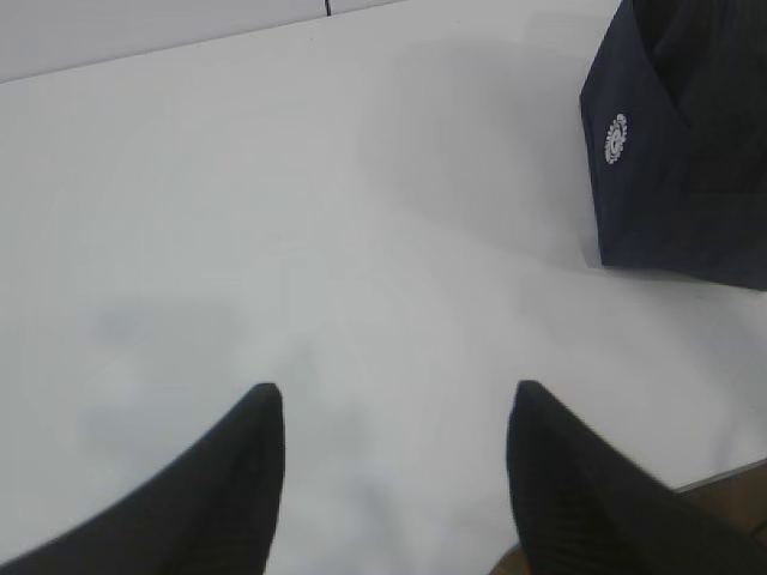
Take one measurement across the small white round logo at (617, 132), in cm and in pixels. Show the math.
Actual span ≈ 3.6 cm
Edges: (610, 164), (622, 114)
Span in the image = √((622 - 610)² + (164 - 114)²) = 51 px
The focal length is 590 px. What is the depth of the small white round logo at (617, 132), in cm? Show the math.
Distance from the camera = focal length · actual span / span in the image = 590 · 3.6 / 51 = 41.6 cm
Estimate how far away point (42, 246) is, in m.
0.51
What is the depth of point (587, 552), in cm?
7.7
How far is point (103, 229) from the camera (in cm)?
51.8
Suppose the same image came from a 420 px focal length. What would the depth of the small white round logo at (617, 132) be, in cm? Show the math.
Distance from the camera = focal length · actual span / span in the image = 420 · 3.6 / 51 = 29.6 cm
